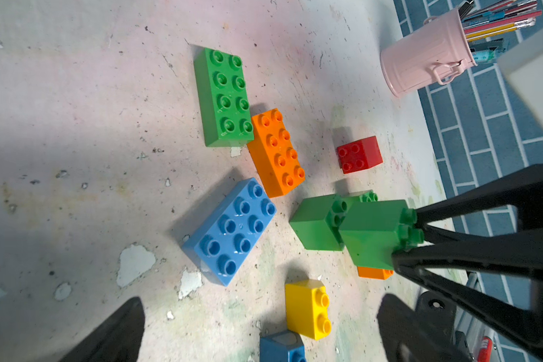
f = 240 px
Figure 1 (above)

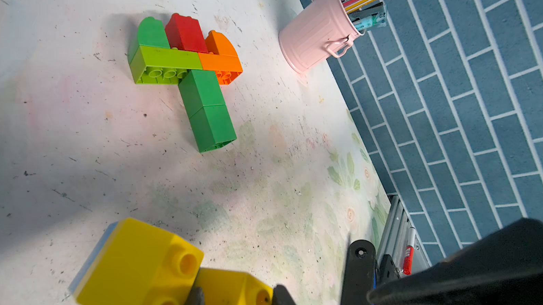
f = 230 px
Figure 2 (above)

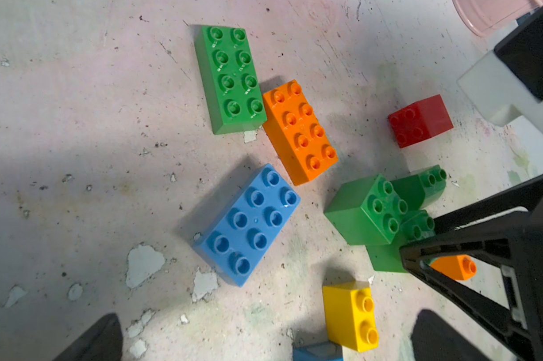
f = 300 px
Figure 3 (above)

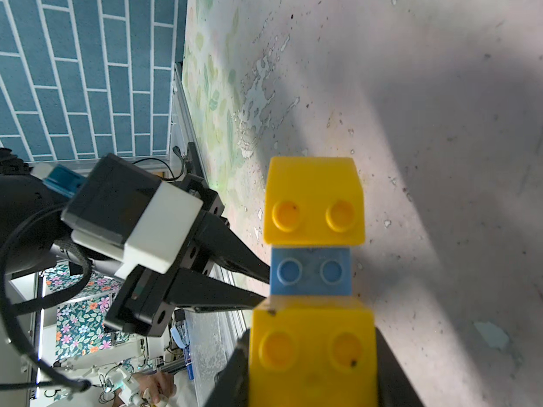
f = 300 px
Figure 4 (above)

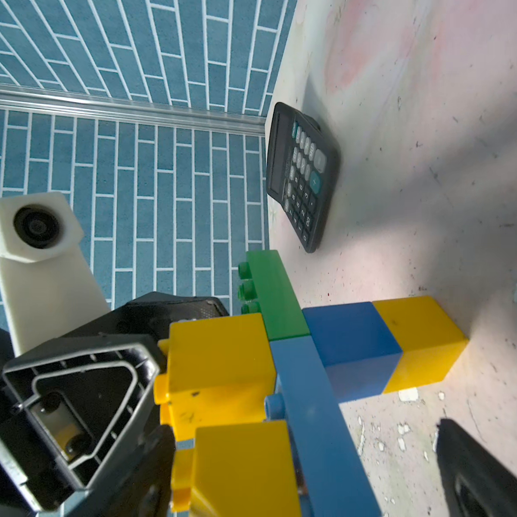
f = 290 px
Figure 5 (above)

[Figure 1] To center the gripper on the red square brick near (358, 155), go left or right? Right.
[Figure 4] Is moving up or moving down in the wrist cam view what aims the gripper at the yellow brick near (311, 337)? Up.
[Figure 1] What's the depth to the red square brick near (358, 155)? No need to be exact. 27 cm.
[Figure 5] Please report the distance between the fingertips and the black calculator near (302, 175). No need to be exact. 28 cm.
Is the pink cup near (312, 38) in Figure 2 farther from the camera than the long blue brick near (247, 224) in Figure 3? Yes.
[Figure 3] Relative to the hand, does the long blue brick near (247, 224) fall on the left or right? Left.
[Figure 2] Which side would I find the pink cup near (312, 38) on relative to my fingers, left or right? Right.
